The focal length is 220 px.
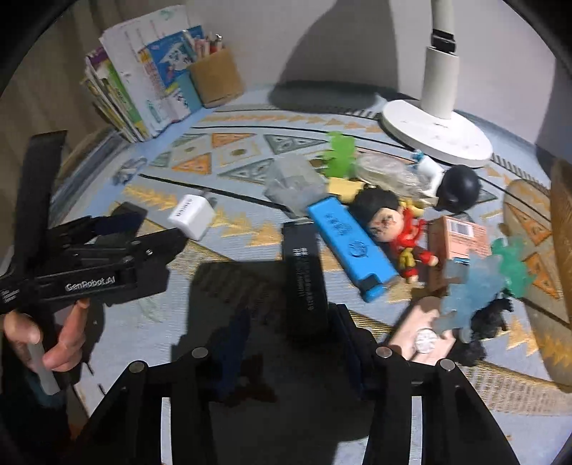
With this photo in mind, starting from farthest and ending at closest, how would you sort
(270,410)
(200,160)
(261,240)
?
(200,160) → (261,240) → (270,410)

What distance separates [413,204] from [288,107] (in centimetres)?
25.9

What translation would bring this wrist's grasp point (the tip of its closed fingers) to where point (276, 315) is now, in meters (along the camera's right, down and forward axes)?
(-0.008, 0.002, 0.003)

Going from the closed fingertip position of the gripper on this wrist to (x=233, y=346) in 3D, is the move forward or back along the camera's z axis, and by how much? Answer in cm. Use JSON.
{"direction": "back", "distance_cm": 4.6}

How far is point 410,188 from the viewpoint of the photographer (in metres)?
0.136

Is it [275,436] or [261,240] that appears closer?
[275,436]

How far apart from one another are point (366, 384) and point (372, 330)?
0.059 metres

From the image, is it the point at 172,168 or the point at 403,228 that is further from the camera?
the point at 172,168

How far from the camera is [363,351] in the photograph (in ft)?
0.251

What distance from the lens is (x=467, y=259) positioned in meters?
0.103

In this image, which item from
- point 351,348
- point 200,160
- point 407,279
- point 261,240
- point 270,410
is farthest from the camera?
point 200,160

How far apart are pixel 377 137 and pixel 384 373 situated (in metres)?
0.238

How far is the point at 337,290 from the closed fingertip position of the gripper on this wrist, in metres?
0.033

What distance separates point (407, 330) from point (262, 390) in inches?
3.47

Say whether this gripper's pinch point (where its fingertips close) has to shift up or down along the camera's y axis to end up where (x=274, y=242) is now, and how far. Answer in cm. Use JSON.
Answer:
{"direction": "up", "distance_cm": 4.4}

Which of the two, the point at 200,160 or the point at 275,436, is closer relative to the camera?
the point at 275,436

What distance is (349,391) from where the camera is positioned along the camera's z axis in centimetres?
10.1

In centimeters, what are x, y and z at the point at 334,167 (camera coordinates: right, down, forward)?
(3.9, -7.3, 17.4)

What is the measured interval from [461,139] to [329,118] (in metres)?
0.173

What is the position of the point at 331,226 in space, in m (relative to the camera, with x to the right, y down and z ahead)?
(0.029, -0.018, 0.144)

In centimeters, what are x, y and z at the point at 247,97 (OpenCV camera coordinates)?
(-8.2, -31.0, 35.4)

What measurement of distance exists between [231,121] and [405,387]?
37.5 centimetres

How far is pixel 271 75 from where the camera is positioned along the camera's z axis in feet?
1.101

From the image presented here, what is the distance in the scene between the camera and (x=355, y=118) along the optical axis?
242 millimetres

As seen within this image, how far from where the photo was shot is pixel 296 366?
0.374 ft

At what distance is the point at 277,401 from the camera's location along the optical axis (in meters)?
0.105

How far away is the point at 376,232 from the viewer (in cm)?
12.9
